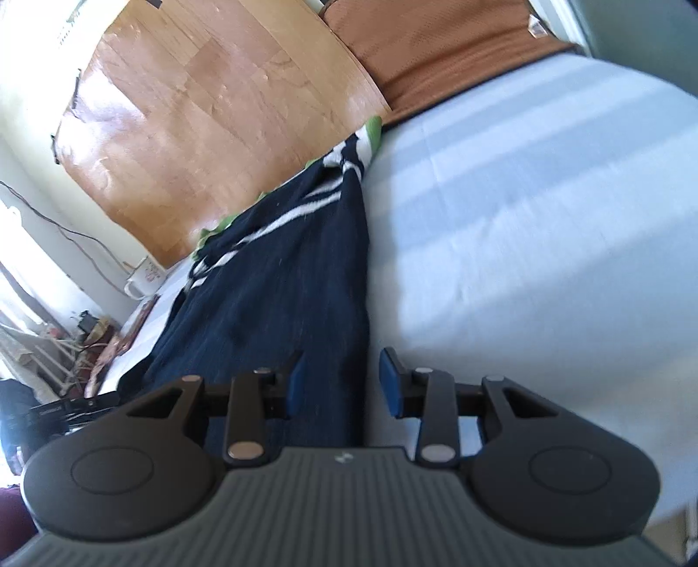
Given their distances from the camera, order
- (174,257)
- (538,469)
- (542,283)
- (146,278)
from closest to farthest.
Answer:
(538,469) < (542,283) < (146,278) < (174,257)

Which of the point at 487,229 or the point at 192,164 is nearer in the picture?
the point at 487,229

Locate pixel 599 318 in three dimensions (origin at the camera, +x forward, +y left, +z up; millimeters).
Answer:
(127, -131, -18)

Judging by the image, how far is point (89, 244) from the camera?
2.722 feet

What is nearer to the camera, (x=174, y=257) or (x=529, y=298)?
(x=529, y=298)

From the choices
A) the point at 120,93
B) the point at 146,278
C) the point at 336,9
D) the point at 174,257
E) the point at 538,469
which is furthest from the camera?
the point at 174,257

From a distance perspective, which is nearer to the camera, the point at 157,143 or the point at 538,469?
the point at 538,469

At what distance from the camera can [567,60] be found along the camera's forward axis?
27.9cm

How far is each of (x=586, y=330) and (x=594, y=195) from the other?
0.341 feet

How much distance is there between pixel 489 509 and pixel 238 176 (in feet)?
2.410

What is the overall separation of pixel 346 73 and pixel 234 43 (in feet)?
0.719

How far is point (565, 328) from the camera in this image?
13.8 cm

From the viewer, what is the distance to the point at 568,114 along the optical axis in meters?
0.224

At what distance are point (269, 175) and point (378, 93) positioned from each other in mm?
293

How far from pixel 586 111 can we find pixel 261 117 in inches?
21.80

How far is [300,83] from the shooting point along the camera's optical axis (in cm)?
51.0

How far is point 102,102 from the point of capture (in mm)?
512

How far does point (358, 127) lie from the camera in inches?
21.65

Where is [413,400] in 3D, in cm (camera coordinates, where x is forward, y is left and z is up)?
(9.1, -2.1, -3.5)

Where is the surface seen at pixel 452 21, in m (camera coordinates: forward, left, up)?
(0.385, -0.182, 0.432)

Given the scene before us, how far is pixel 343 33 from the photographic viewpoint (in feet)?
1.412

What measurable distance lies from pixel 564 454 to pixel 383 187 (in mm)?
329

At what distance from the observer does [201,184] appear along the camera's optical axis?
69.4 centimetres
